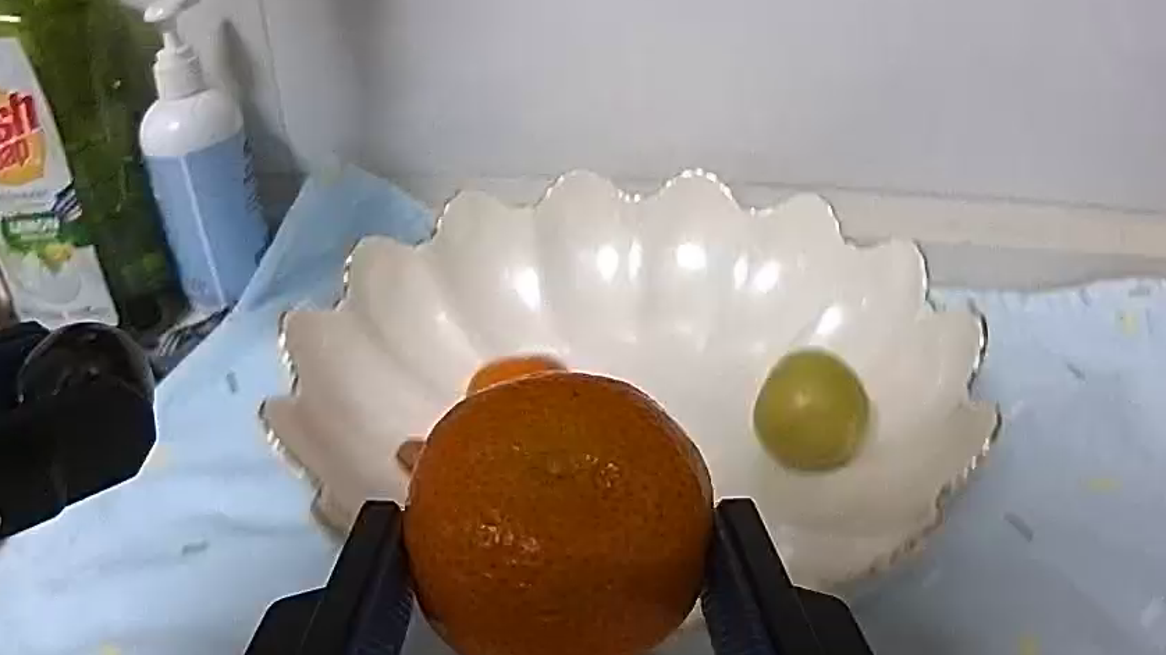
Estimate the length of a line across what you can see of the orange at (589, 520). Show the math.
Real size ≈ 4.2 cm
Endpoints: (402, 520), (713, 520)
Size in the image = 713 - 402 = 311 px
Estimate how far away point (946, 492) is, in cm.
25.7
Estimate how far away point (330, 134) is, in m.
0.489
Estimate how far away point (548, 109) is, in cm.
45.7
